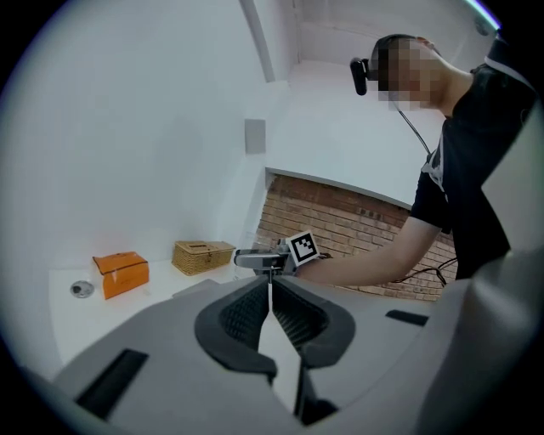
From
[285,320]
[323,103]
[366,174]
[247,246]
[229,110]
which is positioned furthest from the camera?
[323,103]

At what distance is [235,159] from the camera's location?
739 millimetres

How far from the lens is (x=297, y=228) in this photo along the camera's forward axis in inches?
34.87

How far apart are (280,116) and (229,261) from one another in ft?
3.432

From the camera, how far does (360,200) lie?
80.9 centimetres

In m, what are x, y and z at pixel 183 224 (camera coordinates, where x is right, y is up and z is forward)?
(-0.400, -0.034, 0.515)

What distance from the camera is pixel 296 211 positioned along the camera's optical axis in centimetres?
90.3

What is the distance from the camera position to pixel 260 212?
0.948m

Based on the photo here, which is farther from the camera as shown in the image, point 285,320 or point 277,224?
point 277,224

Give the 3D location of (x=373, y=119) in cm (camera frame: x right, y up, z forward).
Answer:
(79.2, 76.2, 69.1)

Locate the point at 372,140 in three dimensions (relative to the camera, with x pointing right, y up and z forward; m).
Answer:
(0.712, 0.541, 0.685)

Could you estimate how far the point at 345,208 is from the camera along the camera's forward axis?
2.721ft

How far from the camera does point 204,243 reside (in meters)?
0.599

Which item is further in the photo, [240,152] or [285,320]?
[240,152]

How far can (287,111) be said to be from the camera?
33.24 inches

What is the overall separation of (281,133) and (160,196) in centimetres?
84.7

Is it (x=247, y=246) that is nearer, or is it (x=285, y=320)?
(x=285, y=320)

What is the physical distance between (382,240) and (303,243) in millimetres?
857

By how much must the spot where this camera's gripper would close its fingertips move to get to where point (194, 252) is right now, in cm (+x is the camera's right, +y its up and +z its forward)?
(-30.2, -8.3, 32.7)

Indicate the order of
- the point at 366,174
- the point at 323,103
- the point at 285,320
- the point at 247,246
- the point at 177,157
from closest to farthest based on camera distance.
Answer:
the point at 285,320 → the point at 247,246 → the point at 177,157 → the point at 366,174 → the point at 323,103

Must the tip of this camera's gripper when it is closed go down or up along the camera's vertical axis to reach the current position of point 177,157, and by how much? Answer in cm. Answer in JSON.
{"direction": "up", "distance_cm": 28.0}

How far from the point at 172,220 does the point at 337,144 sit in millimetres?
1037

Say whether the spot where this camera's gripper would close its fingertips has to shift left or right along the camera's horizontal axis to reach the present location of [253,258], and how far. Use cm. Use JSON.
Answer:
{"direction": "left", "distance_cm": 4.5}

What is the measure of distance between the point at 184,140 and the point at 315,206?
83.9cm

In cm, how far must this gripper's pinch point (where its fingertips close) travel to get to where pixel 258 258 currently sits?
15.6

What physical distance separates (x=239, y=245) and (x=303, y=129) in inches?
35.85

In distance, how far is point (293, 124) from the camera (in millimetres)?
821
